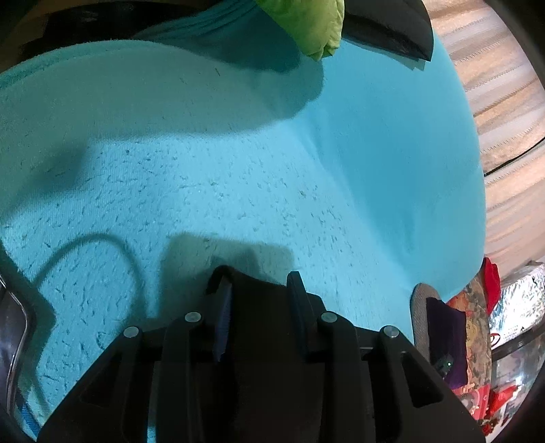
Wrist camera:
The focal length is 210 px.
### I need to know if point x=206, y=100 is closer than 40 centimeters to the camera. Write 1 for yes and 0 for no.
1

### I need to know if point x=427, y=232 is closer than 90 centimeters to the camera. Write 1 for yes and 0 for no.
1

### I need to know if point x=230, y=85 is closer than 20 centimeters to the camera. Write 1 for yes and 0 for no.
0

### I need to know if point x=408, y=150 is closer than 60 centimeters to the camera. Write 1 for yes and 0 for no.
1

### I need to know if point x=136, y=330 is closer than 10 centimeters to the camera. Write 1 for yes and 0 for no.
1

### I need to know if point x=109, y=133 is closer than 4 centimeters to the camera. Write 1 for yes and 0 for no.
0

